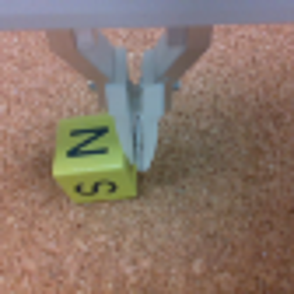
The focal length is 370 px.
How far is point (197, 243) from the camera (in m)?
0.184
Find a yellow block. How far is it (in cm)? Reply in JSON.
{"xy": [92, 166], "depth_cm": 17.1}
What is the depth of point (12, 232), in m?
0.196
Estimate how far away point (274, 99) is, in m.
0.224
